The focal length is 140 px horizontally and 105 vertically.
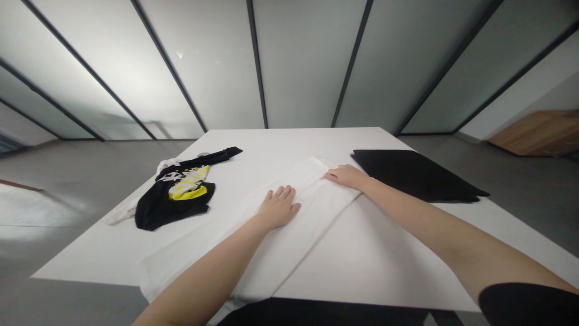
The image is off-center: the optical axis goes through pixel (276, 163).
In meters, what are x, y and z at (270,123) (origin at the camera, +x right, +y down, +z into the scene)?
(-0.097, -0.837, 2.216)

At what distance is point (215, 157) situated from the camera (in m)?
0.682

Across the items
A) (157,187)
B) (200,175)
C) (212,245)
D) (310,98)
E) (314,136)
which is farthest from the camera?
(310,98)

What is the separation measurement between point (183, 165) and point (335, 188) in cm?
62.8

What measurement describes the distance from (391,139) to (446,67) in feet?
5.678

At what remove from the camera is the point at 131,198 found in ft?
1.692

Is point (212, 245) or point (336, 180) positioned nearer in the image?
point (212, 245)

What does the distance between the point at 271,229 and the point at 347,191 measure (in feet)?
0.991

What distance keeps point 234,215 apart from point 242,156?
1.265 feet

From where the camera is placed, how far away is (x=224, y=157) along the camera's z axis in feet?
2.267

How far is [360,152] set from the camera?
0.693 meters

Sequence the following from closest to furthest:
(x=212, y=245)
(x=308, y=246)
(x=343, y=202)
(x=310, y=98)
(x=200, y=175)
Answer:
(x=308, y=246)
(x=212, y=245)
(x=343, y=202)
(x=200, y=175)
(x=310, y=98)

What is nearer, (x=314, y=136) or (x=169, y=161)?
(x=169, y=161)

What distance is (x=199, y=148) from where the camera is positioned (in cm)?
82.2

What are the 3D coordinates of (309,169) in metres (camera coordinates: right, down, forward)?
(0.138, 0.032, 0.598)

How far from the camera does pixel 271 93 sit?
6.087 ft

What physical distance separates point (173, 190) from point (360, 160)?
77.8 centimetres

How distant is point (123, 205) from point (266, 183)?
506 millimetres

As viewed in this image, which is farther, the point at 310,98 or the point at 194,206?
the point at 310,98

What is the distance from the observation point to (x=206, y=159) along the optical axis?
0.666m

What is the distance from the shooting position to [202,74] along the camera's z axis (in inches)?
70.76

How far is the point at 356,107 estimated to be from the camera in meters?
1.932

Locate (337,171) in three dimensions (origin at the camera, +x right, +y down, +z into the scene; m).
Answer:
(0.225, 0.039, 0.526)
